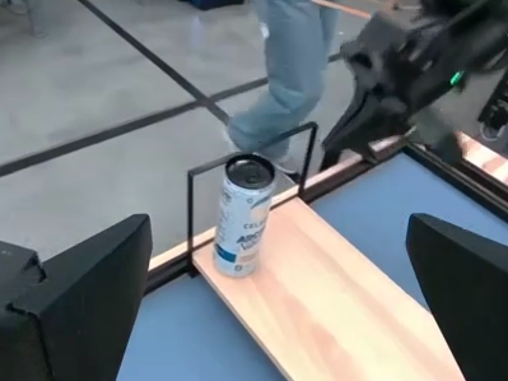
1. Determine the physical width of the can. Report lengths in centimetres.
5.4 cm.
2. What's the camera depth reading for the can (centimetres)?
43.9 cm.
